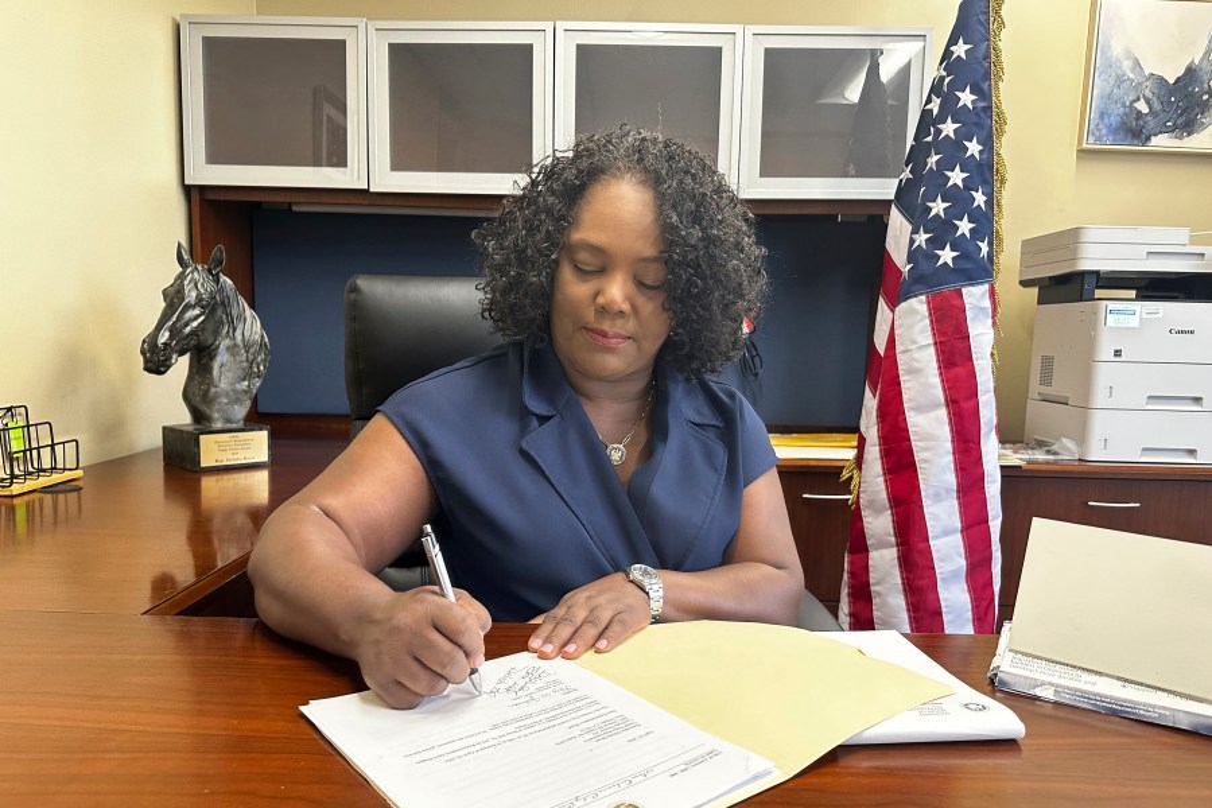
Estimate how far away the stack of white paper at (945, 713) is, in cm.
58.6
